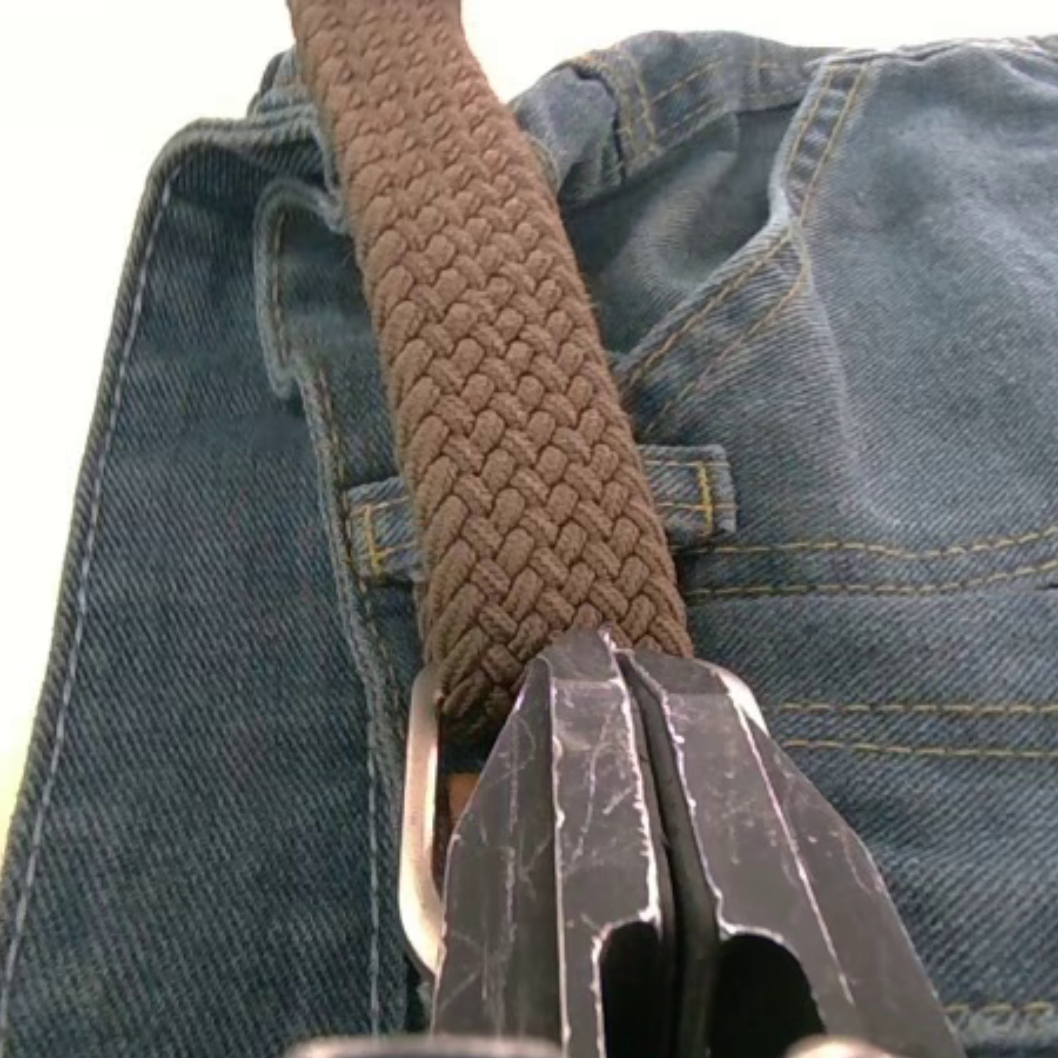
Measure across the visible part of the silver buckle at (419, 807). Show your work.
Real size ≈ 3.0 cm
Edge pixels: (418, 676), (421, 972)
Apparent size = sqrt((421 - 418)^2 + (972 - 676)^2) = 296 px
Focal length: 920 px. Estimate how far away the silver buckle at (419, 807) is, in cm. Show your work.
Depth = focal length * real size / apparent size = 920 * 3.0 / 296 = 9.3 cm
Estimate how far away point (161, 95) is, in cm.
20.9
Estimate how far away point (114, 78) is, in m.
0.21
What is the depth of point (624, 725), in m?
0.07
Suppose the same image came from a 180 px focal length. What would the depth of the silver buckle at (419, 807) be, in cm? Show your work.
Depth = focal length * real size / apparent size = 180 * 3.0 / 296 = 1.8 cm
